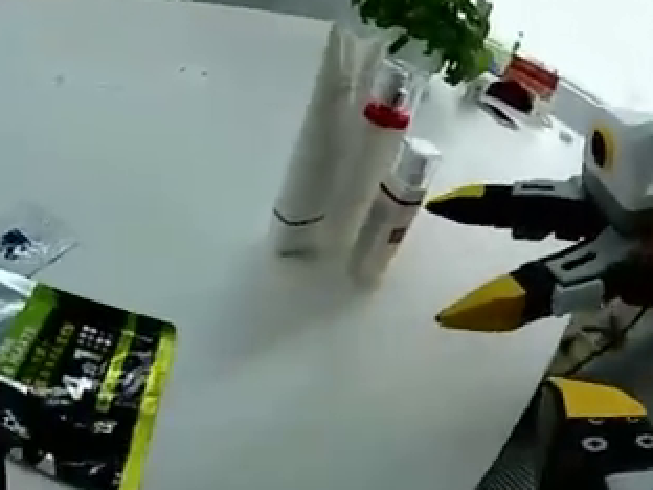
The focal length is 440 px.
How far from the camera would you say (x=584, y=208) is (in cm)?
27.5

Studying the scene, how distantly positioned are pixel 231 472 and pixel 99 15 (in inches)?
34.73

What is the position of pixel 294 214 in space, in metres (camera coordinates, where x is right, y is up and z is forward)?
(-0.025, 0.023, 0.338)

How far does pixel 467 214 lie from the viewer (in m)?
0.314

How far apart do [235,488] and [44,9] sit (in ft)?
3.054

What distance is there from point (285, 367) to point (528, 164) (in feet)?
2.621

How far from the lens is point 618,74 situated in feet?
6.186

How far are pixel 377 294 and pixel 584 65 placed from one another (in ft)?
7.715

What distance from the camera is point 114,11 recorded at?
0.782 m

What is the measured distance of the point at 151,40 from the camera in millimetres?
685

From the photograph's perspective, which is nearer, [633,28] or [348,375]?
[348,375]

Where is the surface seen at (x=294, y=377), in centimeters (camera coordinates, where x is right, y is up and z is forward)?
(-1.9, -8.4, 27.2)

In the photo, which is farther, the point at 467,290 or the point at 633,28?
the point at 633,28

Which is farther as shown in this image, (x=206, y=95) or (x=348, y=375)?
(x=206, y=95)

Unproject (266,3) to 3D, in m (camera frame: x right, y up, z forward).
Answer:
(-0.425, 1.842, 3.010)

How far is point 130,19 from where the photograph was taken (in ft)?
2.492

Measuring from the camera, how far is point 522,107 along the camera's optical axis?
145.7cm

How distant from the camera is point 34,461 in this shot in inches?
6.35

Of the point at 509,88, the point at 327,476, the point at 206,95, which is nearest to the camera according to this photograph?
the point at 327,476

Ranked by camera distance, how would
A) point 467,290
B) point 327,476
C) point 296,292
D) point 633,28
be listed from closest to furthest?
1. point 327,476
2. point 296,292
3. point 467,290
4. point 633,28

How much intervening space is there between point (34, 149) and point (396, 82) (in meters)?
0.329

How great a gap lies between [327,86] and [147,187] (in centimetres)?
18.9

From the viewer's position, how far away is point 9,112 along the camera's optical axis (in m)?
0.370
